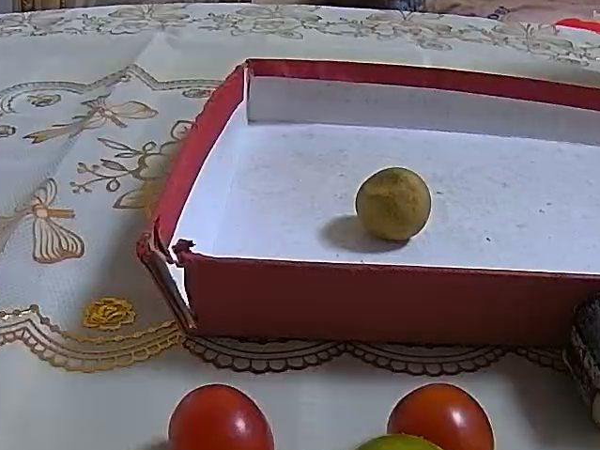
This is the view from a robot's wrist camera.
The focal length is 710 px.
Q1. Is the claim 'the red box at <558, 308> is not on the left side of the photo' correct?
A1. yes

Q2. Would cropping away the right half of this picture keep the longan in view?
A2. no

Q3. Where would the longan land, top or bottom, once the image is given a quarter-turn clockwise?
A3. bottom

